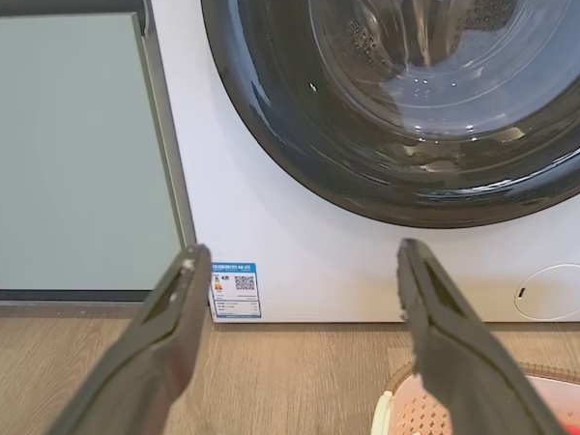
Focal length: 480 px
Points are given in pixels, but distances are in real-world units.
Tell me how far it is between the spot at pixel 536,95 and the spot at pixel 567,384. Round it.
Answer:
0.30 meters
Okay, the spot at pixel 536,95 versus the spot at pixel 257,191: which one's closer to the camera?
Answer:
the spot at pixel 536,95
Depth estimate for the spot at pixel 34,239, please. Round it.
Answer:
0.66 meters
